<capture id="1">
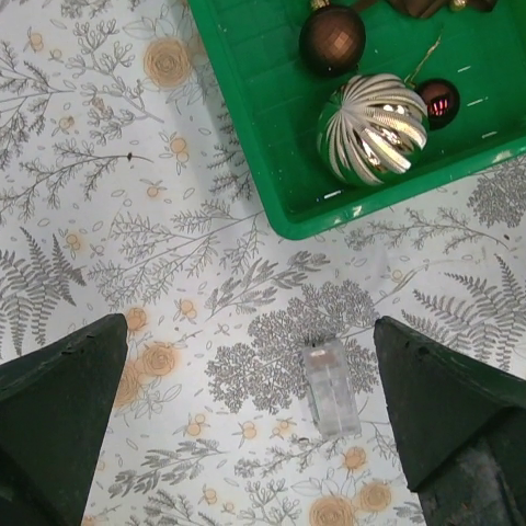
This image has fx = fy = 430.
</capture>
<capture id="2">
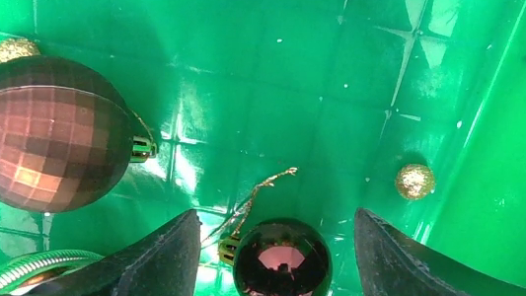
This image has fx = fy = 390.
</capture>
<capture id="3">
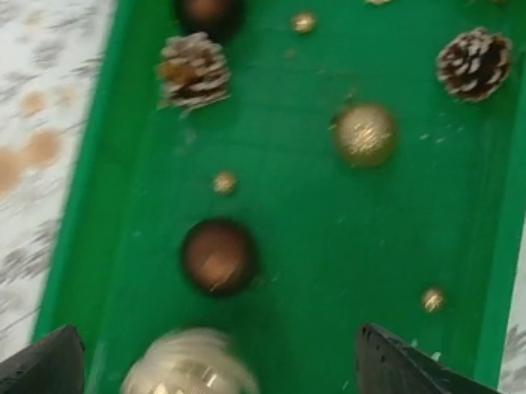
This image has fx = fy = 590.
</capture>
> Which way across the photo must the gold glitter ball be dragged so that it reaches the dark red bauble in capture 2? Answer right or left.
Left
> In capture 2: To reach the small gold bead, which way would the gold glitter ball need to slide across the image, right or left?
Left
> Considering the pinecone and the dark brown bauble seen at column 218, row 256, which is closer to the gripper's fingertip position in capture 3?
The dark brown bauble
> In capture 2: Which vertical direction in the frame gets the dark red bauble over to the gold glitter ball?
Down
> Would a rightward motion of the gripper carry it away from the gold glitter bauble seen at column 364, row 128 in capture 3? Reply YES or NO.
NO
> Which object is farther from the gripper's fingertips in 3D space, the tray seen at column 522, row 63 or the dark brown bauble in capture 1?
The tray
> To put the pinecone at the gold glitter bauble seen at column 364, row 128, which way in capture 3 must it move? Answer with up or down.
Down
